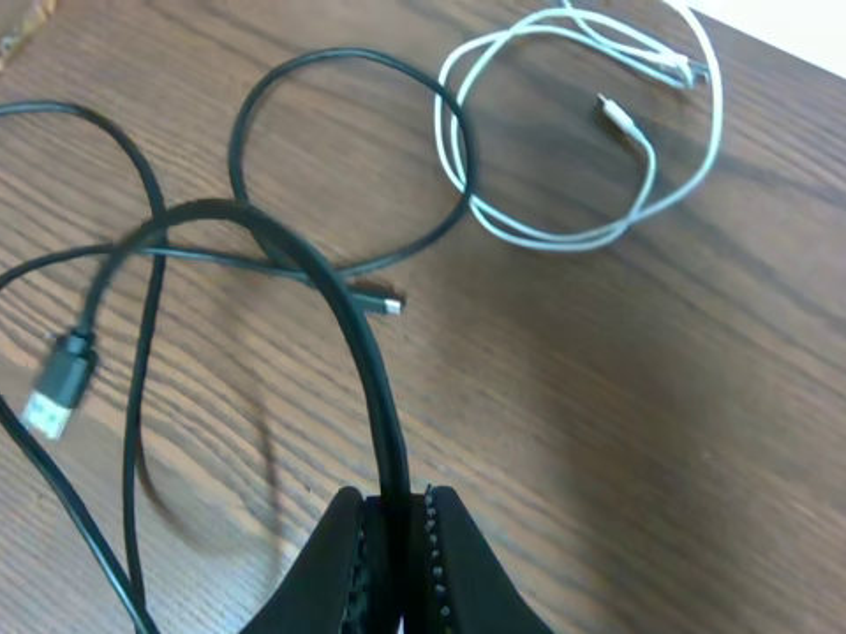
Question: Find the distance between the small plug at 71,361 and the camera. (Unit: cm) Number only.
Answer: 26.9

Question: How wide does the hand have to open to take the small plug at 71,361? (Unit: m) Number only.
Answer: 0.022

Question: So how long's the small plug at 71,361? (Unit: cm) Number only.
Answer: 5.0

